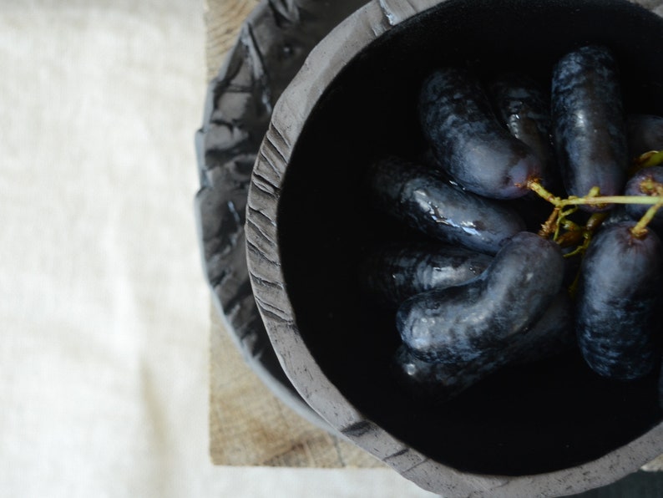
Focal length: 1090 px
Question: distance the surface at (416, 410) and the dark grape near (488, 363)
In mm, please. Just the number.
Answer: 20

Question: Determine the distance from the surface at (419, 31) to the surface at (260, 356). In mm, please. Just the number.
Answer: 97

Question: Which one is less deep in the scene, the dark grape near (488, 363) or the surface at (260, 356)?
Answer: dark grape near (488, 363)

